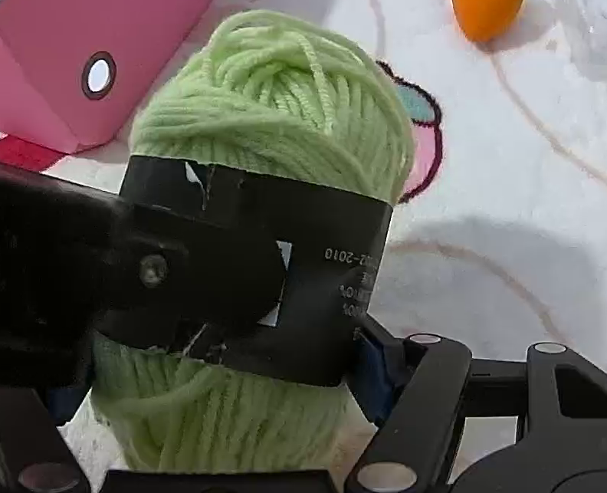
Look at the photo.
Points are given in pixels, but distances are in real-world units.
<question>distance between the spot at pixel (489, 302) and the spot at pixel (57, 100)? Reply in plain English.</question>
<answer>roughly 18.4 centimetres</answer>
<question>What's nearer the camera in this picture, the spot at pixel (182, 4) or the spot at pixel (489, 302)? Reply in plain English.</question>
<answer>Should be the spot at pixel (489, 302).</answer>
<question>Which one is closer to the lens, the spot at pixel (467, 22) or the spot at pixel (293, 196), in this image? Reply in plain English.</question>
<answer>The spot at pixel (293, 196) is closest.</answer>
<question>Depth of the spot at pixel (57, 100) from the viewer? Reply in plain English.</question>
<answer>The camera is 21.5 centimetres from the spot at pixel (57, 100).</answer>
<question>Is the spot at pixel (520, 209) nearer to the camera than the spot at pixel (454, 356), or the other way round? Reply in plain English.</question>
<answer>The spot at pixel (454, 356) is the nearer one.</answer>
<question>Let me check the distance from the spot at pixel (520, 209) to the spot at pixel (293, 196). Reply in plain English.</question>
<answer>Close to 13.3 centimetres.</answer>
